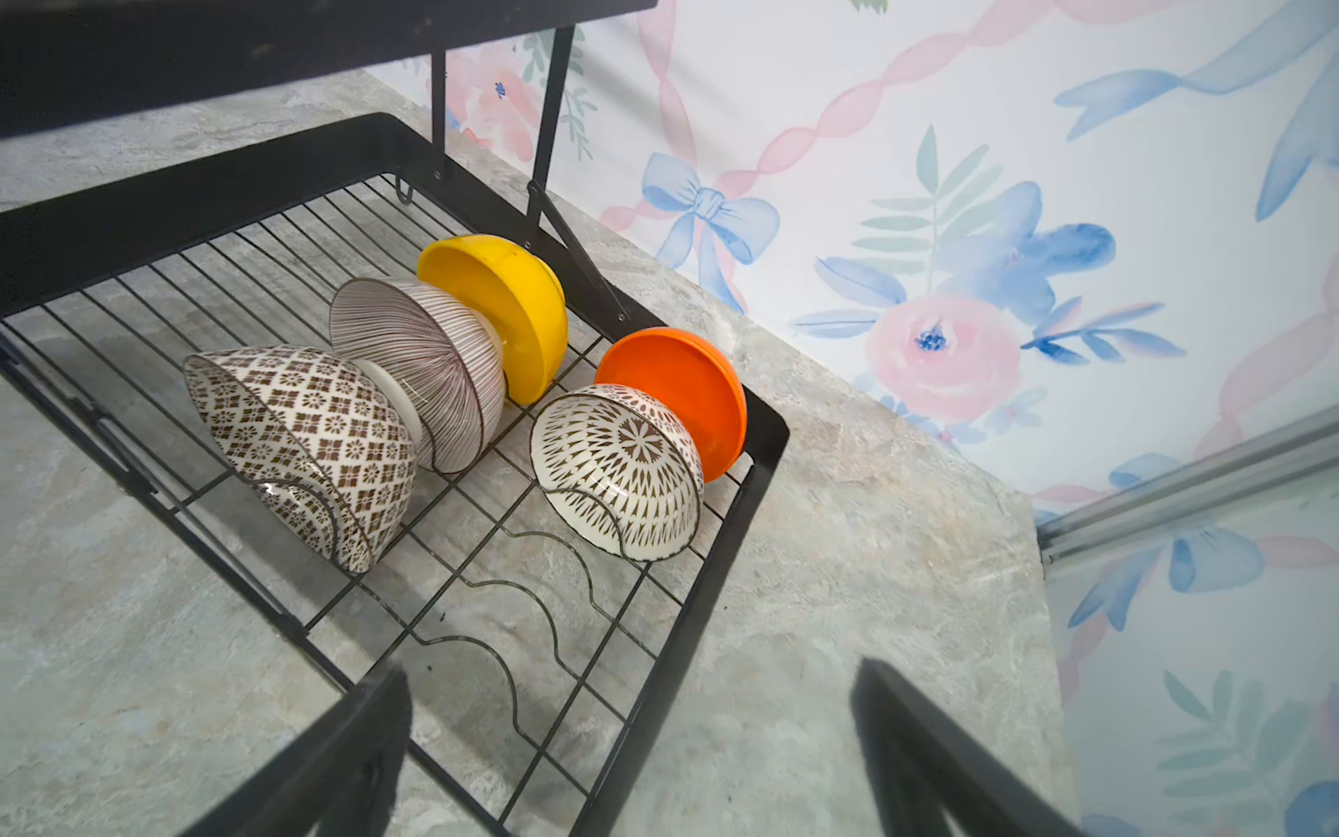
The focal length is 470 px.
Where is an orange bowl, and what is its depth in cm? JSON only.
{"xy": [662, 361], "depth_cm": 31.8}
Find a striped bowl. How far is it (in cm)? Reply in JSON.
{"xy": [406, 326], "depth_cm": 29.9}
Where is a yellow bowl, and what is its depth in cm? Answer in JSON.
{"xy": [481, 268], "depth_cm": 27.8}
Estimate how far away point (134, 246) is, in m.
0.289
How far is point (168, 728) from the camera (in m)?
0.215
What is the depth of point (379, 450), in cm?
21.1
